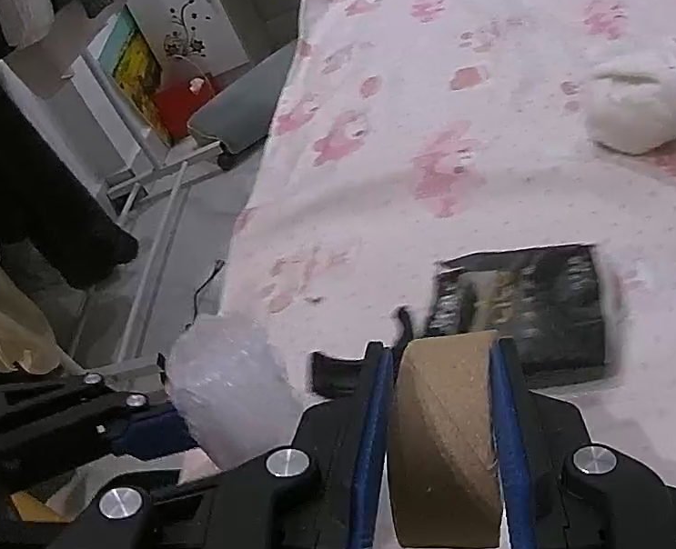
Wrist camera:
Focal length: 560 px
Does point x=64, y=55 sit beyond the 50 cm mark from the camera? Return a boolean. True
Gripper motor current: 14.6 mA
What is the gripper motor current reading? The gripper motor current is 14.6 mA.
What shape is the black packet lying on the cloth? It is roughly rectangular.
Estimate the camera's range to the black packet @ x=524, y=306. Report lengths in centimeters. 19.8 cm
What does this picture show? It shows a close view of a gripper clasping a brown item over a patterned pink cloth, with another gripper beside it.
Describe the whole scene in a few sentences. A gripper with black arms and blue pads holds a brown, rounded object above a pale pink cloth with a darker pink print. A black packet and a white, fluffy-looking item lie on the cloth, and a second gripper on the left holds something whitish and translucent. The floor, a pale metal frame and a colourful picture can be seen in the background.
